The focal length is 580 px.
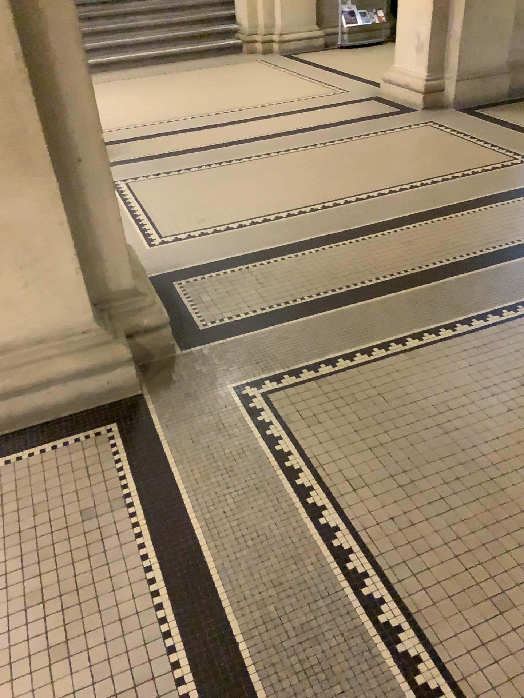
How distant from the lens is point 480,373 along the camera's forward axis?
2168mm

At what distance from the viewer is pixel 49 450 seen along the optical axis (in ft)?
6.55

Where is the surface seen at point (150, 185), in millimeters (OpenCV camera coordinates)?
(-782, -1104, 4113)

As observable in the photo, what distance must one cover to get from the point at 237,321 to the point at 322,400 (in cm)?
66

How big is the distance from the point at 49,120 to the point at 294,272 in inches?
56.1

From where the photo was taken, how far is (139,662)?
1.38 meters

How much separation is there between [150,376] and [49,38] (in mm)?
1204

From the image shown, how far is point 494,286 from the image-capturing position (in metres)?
2.70

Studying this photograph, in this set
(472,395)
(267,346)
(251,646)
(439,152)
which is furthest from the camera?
(439,152)

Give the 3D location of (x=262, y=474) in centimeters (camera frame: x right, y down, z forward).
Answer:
(0, 42, 184)

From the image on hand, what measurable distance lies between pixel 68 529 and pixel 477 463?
1.26 metres

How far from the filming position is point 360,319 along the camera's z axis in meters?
2.57

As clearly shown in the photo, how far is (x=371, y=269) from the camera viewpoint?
2.93m

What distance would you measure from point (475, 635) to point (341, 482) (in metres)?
0.55

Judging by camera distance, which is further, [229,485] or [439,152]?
[439,152]

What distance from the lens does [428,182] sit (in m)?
3.85

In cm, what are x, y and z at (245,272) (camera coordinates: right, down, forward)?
(-8, -35, 298)

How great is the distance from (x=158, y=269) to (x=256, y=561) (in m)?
1.85

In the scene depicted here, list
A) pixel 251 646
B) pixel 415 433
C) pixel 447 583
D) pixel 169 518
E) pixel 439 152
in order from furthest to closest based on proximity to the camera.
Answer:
pixel 439 152
pixel 415 433
pixel 169 518
pixel 447 583
pixel 251 646

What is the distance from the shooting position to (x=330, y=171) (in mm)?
4133

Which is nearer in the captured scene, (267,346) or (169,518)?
(169,518)

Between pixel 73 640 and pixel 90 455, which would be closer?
pixel 73 640

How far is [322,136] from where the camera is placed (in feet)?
16.0
